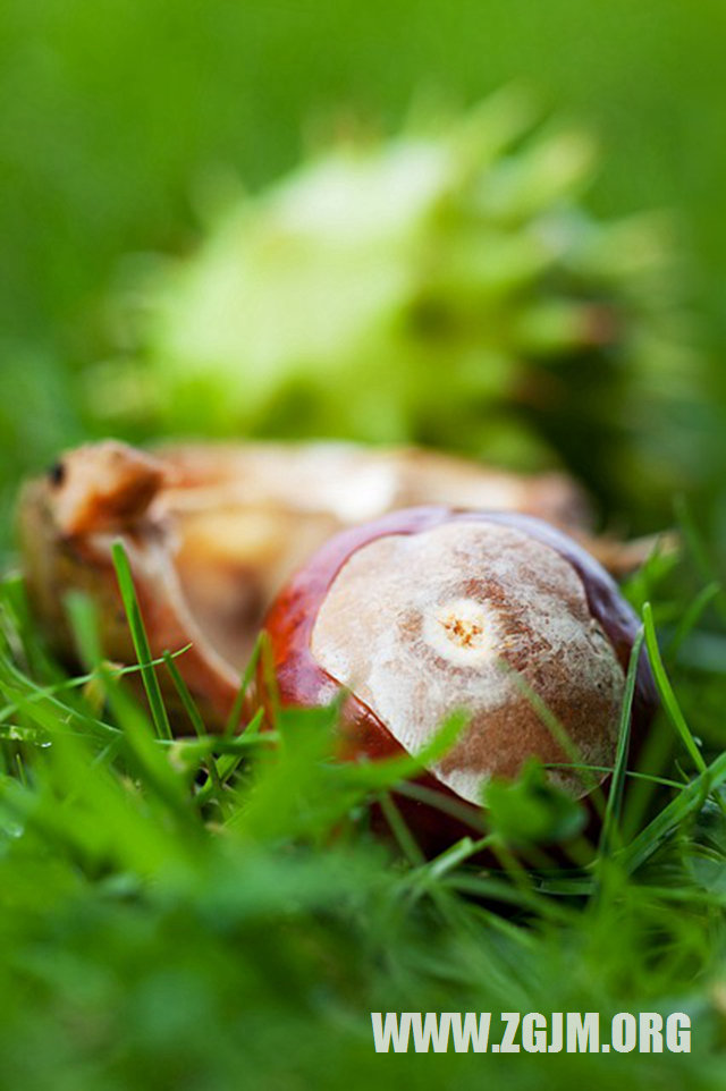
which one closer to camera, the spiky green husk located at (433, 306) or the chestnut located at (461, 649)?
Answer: The chestnut.
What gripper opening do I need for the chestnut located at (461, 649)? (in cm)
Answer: 2.8 cm.
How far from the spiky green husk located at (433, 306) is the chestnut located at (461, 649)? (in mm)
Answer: 88 mm.
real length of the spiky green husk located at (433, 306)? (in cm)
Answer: 5.9 cm.
